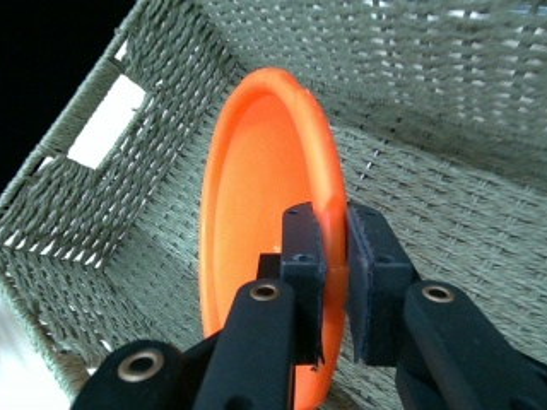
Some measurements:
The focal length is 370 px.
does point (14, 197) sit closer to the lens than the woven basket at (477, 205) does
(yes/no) no
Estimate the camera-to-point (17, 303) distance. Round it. around 23 cm
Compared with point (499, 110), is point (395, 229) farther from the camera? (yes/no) yes
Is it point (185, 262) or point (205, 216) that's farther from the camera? point (185, 262)
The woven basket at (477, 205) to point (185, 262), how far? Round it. around 23 cm
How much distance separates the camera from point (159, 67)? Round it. around 32 cm
